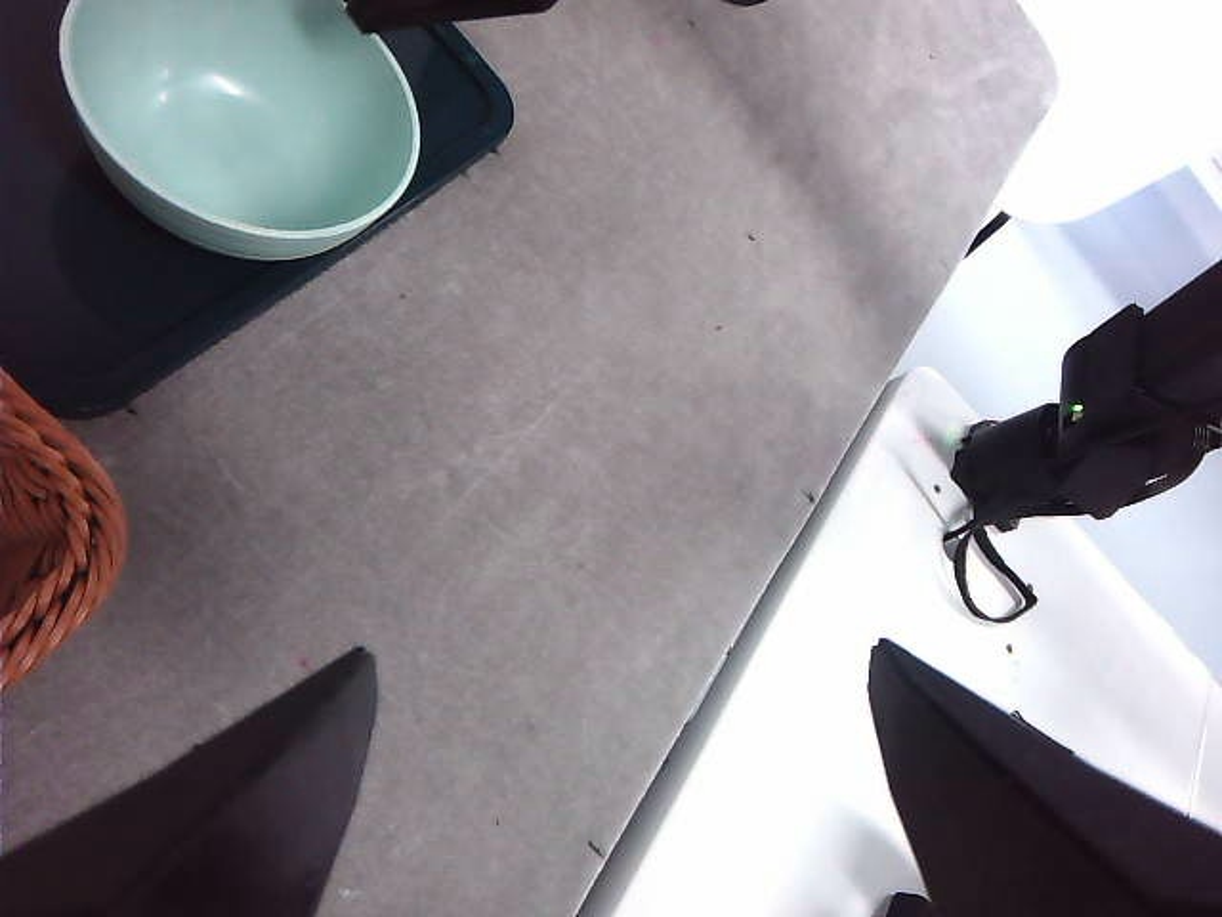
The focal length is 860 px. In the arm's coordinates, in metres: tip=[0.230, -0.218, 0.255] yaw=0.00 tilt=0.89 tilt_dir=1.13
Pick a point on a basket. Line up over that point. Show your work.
Basket: pixel (62, 507)
Spot straight below the gripper: (327, 780)
Error right in the picture: about -0.092 m
Error up in the picture: about 0.066 m
Picture right, in the arm's axes = (cos(yaw), sin(yaw)) = (cos(0.00), sin(0.00)) = (1.000, 0.000)
Picture up, in the arm's axes = (-sin(yaw), cos(yaw)) = (0.000, 1.000)
Move = error right * picture right + error up * picture up = -0.092 * (1.000, 0.000) + 0.066 * (0.000, 1.000) = (-0.092, 0.066) m
Target = tip + move = (0.230, -0.218) + (-0.092, 0.066) = (0.138, -0.152) m
Distance to move = sqrt((-0.092)^2 + 0.066^2) = 0.113 m
Already lined up (within 0.02 m)? 0.113 >= 0.02, so no
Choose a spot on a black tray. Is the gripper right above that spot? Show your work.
Black tray: pixel (107, 300)
Spot straight below the gripper: (327, 780)
Error right in the picture: about -0.101 m
Error up in the picture: about 0.161 m
Picture right, in the arm's axes = (cos(yaw), sin(yaw)) = (cos(0.00), sin(0.00)) = (1.000, 0.000)
Picture up, in the arm's axes = (-sin(yaw), cos(yaw)) = (0.000, 1.000)
Move = error right * picture right + error up * picture up = -0.101 * (1.000, 0.000) + 0.161 * (0.000, 1.000) = (-0.101, 0.161) m
Target = tip + move = (0.230, -0.218) + (-0.101, 0.161) = (0.129, -0.057) m
Distance to move = sqrt((-0.101)^2 + 0.161^2) = 0.190 m
Lined up (within 0.02 m)? 0.190 >= 0.02, so no
